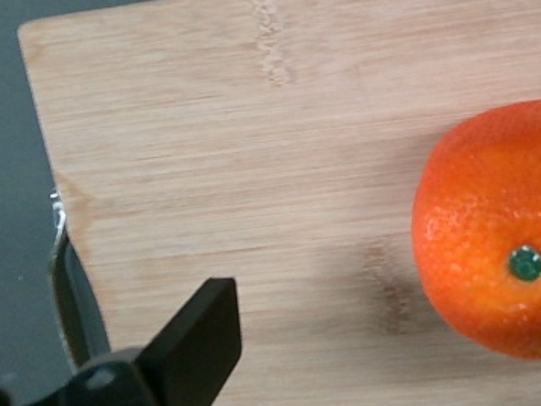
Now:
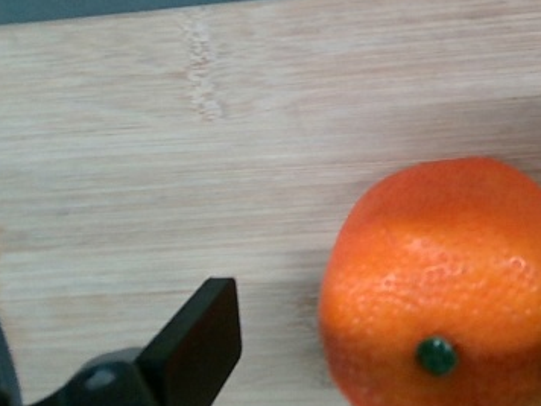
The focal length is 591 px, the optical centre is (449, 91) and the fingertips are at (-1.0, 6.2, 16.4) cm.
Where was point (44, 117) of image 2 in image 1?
[129, 92]
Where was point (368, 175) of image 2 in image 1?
[425, 129]
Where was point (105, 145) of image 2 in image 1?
[184, 114]
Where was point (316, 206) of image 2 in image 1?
[379, 160]
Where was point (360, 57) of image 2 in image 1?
[415, 19]
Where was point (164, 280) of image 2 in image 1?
[240, 238]
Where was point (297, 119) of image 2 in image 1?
[358, 80]
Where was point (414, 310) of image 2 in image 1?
[505, 220]
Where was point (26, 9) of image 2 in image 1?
out of view
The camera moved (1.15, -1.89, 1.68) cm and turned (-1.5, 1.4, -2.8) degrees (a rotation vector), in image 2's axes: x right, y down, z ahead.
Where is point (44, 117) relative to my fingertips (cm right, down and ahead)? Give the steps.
In image 1: (129, 92)
Lens distortion: small
Corrected for the turn = (129, 92) rotated by (1.5, -1.4, 2.8) degrees = (111, 60)
Disparity in x = 111 - 44 = 67 px
Pixels from centre = 111 - 449 = -338 px
Depth = (focal length · move right - pixels from centre · move ahead) / disparity = (591 · 1.15 - (-338) · 1.68) / 67 = (679.65 - (-567.84)) / 67 = 1247.49 / 67 = 18.6 cm
Right of the camera ≈ -12.9 cm
Down from the camera ≈ 0.8 cm
Offset = (right, down, depth) - fingertips = (-12.9, 0.8, 18.6) - (-1.0, 6.2, 16.4) = (-11.9, -5.4, 2.2) cm
Between the fingers? no
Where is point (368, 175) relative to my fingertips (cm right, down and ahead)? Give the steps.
In image 1: (425, 129)
Lens distortion: small
Corrected for the turn = (425, 129) rotated by (1.5, -1.4, 2.8) degrees = (409, 112)
Disparity in y = 112 - 175 = -63 px
Pixels from centre = 112 - 91 = 21 px
Depth = (focal length · move down - pixels from centre · move ahead) / disparity = (591 · (-1.89) - 21 · 1.68) / (-63) = (-1116.99 - 35.28) / (-63) = -1152.27 / (-63) = 18.3 cm
Right of the camera = (x - centre x) · depth / focal length = (368 - 449) · 18.3 / 591 = -2.5 cm
Down from the camera = (y - centre y) · depth / focal length = (175 - 91) · 18.3 / 591 = 2.6 cm
Offset = (right, down, depth) - fingertips = (-2.5, 2.6, 18.3) - (-1.0, 6.2, 16.4) = (-1.5, -3.6, 1.9) cm
Between the fingers? no
